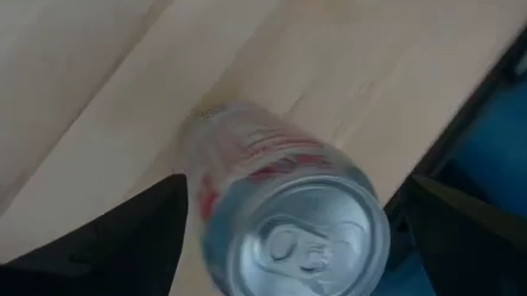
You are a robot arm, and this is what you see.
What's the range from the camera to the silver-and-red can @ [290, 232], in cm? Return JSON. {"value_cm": 12.1}
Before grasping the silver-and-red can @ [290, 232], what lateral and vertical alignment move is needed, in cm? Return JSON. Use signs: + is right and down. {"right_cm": -0.3, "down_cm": 1.6}
